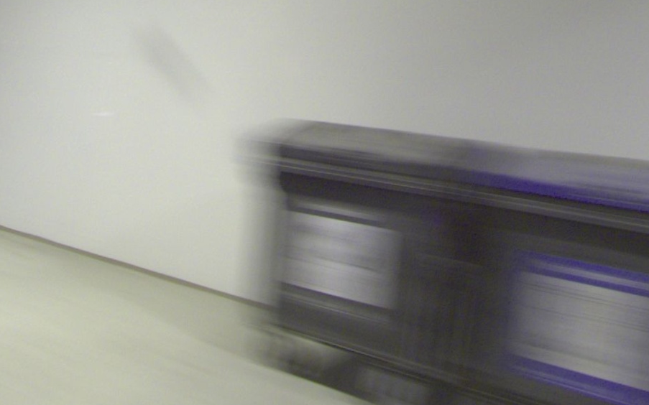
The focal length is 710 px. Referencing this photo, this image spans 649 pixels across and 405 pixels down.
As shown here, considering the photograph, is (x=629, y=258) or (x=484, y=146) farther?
(x=484, y=146)

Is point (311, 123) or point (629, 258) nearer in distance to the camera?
point (629, 258)

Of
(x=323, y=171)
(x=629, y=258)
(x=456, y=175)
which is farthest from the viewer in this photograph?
(x=323, y=171)

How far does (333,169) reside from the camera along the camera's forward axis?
3872 mm

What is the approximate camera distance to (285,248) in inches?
163

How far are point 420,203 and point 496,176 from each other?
0.40 metres

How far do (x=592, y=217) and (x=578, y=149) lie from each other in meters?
1.26

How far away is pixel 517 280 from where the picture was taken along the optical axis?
346 centimetres

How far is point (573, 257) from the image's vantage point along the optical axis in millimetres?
3325

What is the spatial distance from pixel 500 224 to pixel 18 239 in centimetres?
552

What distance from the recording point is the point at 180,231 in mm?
6194

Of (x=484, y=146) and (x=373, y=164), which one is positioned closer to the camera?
(x=373, y=164)

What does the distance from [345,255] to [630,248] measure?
1430 millimetres

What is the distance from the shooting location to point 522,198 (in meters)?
3.43

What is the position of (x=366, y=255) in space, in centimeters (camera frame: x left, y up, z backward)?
(-23, -27, -378)

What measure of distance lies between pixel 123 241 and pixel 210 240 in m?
1.05

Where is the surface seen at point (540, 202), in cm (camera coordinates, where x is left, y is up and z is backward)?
(-103, 0, -337)

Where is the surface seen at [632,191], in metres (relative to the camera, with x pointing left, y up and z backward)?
(-1.41, 0.05, -3.24)

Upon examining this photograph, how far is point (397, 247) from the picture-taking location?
3660mm

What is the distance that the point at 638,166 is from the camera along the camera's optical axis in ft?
11.6

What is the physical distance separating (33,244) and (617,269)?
5774 mm

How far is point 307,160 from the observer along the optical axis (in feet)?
12.9

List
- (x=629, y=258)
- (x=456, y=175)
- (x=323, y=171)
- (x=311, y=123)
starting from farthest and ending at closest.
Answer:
(x=311, y=123) > (x=323, y=171) > (x=456, y=175) > (x=629, y=258)
